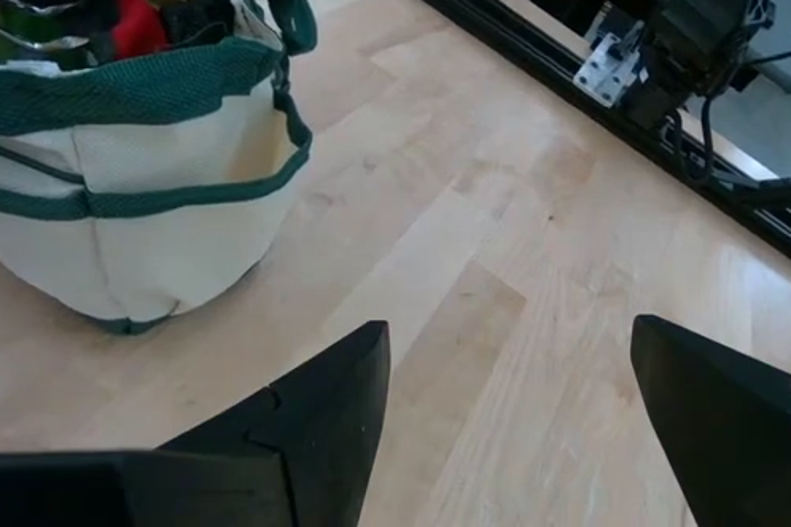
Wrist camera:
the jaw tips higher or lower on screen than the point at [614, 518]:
Higher.
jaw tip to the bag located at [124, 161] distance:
5.0 inches.
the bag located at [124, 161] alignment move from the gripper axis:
Left 4.4 inches, then up 1.0 inches.
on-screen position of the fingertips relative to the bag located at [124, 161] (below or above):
Below.
